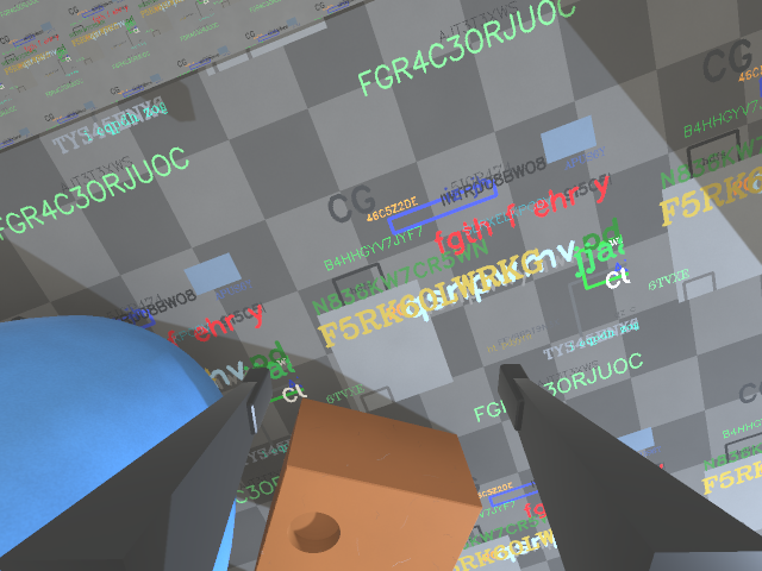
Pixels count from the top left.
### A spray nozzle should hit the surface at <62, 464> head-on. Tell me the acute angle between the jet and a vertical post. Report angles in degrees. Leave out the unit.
88

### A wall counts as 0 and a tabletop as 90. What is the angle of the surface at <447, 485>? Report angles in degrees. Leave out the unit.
0

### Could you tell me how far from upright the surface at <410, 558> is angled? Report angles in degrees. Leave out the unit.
90

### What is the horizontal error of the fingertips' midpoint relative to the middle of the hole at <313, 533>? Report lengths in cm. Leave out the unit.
9.3

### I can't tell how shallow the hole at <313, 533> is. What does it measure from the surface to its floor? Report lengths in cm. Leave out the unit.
0.7

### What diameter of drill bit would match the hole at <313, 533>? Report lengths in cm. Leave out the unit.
2.3

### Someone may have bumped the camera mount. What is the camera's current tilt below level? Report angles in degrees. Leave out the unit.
73

